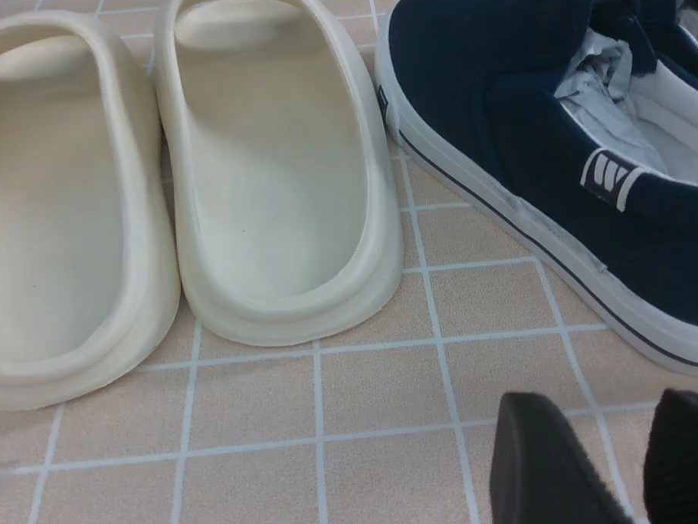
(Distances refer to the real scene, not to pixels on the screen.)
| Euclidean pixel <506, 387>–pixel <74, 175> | 22 cm. |
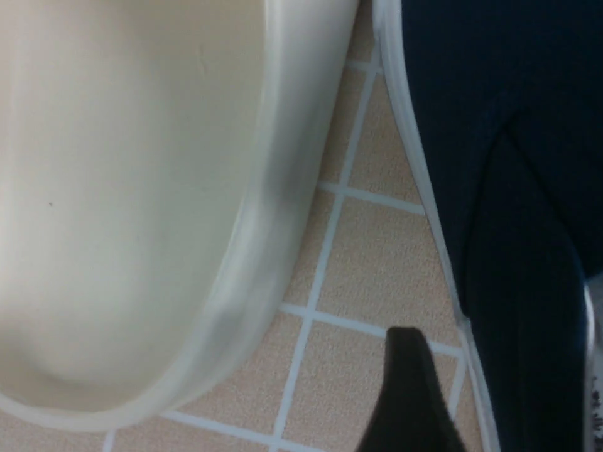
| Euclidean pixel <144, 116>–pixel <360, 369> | 10 cm. |
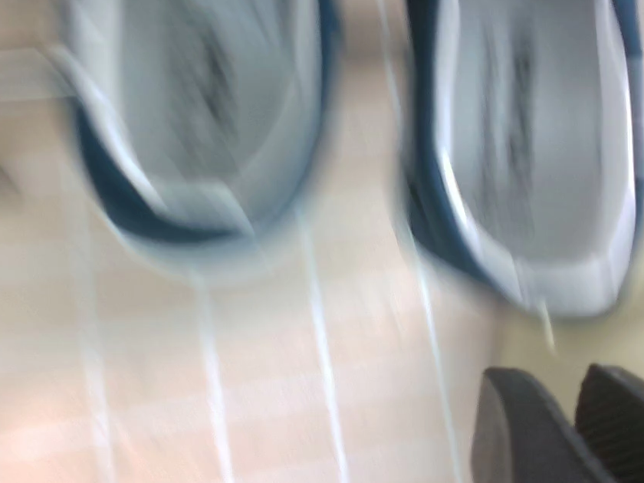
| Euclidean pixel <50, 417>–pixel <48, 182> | 9 cm. |
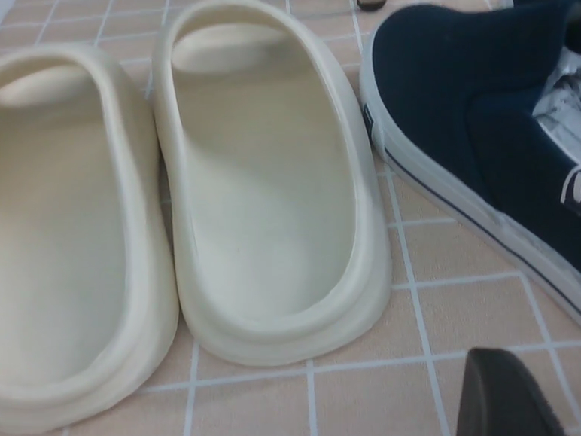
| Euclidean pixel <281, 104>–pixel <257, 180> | 6 cm. |
